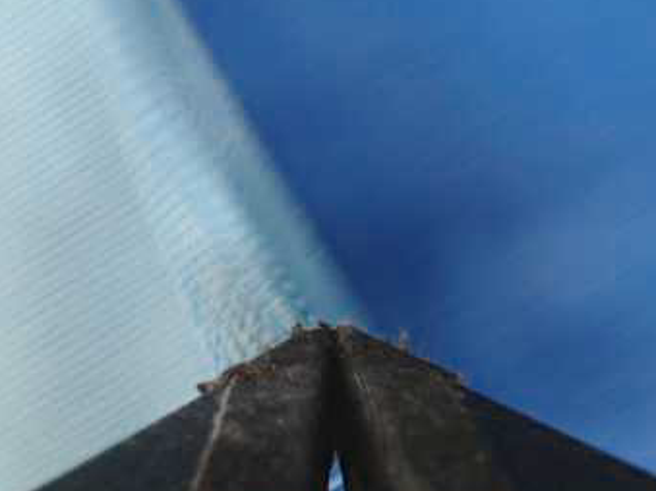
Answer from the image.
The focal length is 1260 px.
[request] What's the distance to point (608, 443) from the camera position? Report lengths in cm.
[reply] It's about 10.6 cm away.
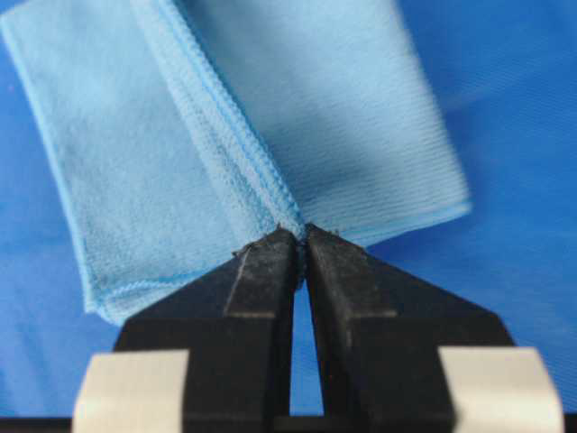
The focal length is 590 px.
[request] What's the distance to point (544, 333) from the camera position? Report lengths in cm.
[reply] It's about 22.5 cm away.
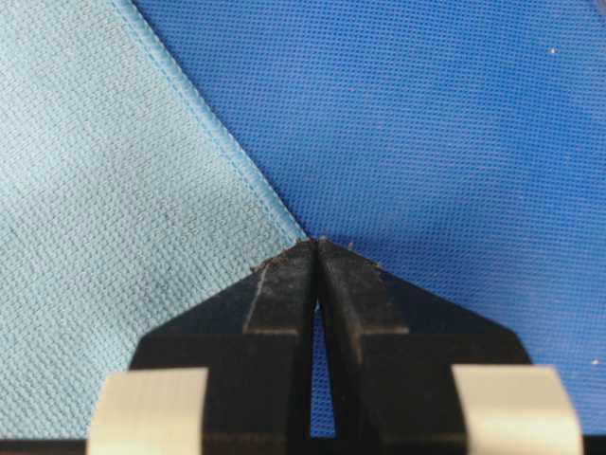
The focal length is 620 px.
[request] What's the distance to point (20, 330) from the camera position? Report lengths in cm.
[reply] It's about 17.1 cm away.
